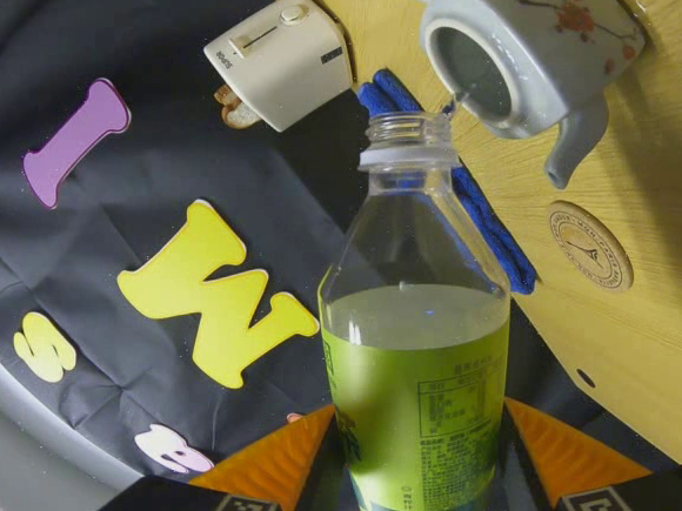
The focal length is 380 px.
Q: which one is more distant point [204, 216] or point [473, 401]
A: point [204, 216]
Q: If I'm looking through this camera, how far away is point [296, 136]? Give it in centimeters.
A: 57.0
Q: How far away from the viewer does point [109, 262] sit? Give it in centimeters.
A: 63.2
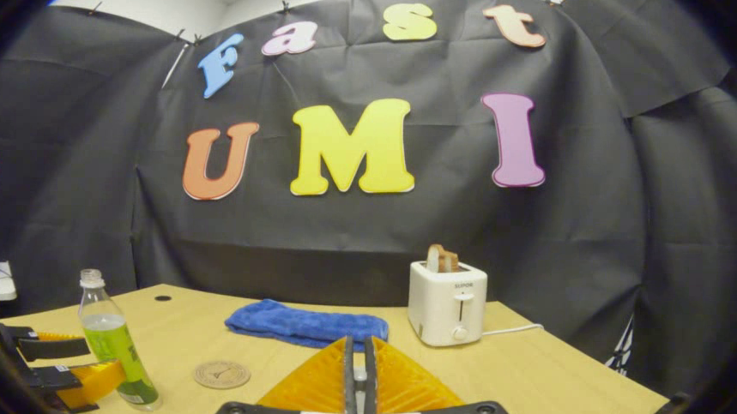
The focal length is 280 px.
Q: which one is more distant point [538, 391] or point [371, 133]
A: point [371, 133]
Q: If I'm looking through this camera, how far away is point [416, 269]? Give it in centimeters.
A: 58.2
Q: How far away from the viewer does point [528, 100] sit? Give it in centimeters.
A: 64.1
